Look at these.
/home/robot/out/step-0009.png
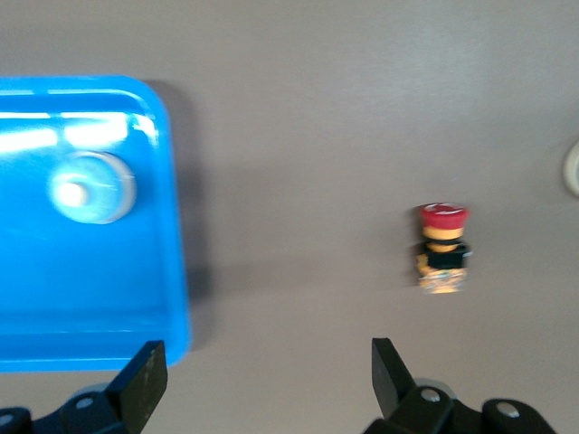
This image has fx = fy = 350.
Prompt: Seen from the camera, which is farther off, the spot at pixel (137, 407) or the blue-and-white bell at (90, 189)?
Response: The blue-and-white bell at (90, 189).

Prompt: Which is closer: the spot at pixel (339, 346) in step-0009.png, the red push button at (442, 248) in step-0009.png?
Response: The red push button at (442, 248) in step-0009.png.

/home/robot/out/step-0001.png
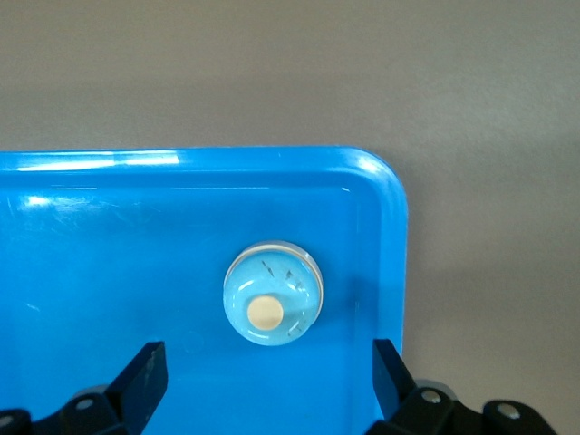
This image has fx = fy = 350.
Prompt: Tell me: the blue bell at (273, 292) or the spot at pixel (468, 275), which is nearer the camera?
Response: The blue bell at (273, 292).

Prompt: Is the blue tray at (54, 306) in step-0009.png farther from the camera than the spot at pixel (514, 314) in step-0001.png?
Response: Yes.

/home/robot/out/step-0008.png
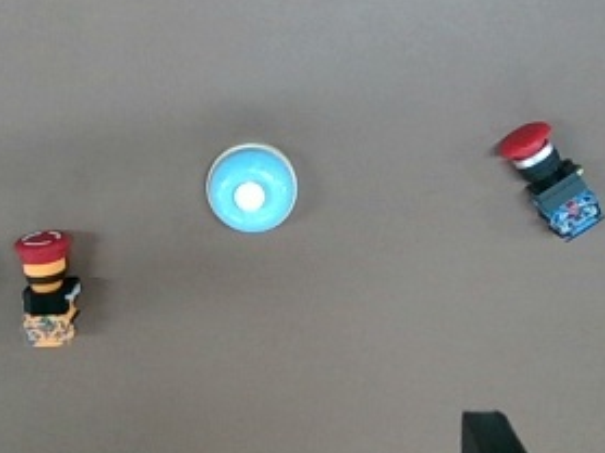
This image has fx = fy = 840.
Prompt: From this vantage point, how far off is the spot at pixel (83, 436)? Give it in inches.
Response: ~25.5 inches.

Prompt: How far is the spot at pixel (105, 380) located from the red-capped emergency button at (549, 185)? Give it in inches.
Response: ~13.8 inches.

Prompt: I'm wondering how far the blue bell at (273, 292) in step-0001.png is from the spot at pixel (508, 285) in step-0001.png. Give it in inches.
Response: ~6.0 inches.

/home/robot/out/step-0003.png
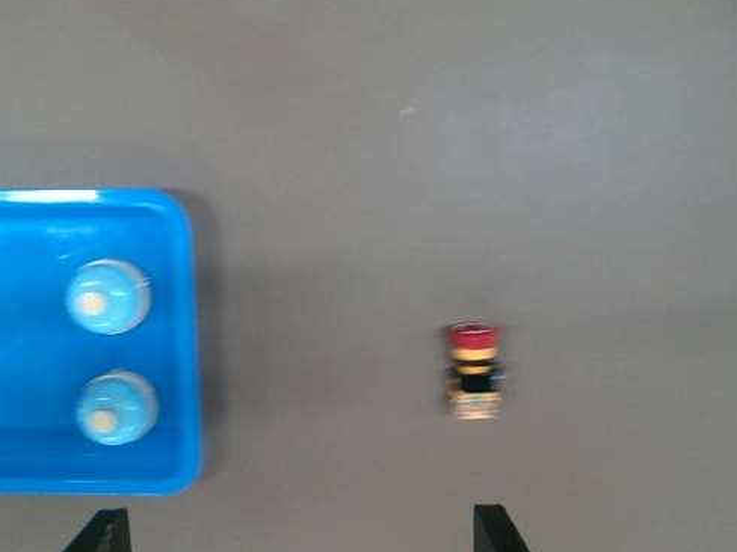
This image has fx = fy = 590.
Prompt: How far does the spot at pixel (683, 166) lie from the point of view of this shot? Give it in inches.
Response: ~19.4 inches.

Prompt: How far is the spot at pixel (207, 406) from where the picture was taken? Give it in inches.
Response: ~20.2 inches.

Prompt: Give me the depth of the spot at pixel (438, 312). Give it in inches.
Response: ~19.9 inches.

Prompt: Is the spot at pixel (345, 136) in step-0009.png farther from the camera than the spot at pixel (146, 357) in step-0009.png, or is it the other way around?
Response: The spot at pixel (345, 136) in step-0009.png.

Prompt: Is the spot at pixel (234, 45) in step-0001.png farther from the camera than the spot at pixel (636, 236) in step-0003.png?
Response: No.

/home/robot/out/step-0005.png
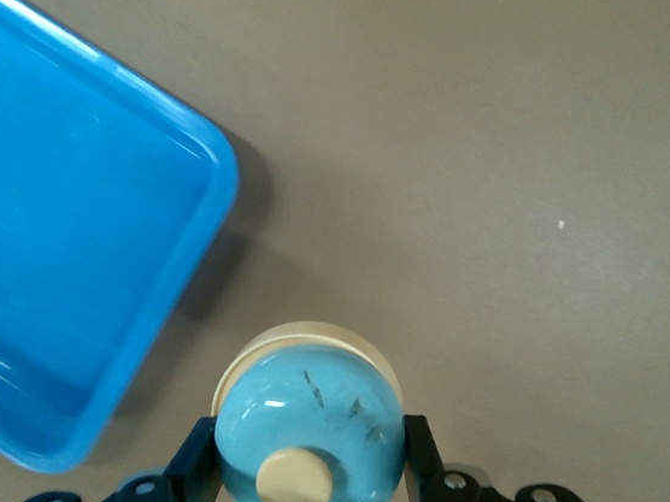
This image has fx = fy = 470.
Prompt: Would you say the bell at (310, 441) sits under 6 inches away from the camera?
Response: Yes.

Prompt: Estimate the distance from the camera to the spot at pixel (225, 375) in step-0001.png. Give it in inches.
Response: ~9.7 inches.

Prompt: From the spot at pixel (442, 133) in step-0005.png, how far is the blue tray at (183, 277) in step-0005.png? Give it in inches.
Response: ~7.1 inches.

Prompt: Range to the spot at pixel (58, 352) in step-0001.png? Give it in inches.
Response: ~10.0 inches.

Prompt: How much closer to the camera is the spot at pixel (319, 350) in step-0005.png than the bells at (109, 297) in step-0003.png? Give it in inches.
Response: 12.7 inches.

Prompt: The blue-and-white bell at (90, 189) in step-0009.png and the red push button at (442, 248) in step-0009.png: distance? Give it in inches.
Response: ~11.8 inches.

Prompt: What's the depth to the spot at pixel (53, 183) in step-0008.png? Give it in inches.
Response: ~23.7 inches.

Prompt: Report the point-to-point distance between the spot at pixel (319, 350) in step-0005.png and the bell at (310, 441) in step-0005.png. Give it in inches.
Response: ~1.0 inches.

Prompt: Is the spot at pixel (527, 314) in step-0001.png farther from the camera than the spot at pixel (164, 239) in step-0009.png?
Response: No.

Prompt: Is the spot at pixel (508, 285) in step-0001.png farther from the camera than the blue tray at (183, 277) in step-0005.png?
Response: No.

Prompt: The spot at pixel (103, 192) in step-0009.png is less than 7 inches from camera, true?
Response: No.

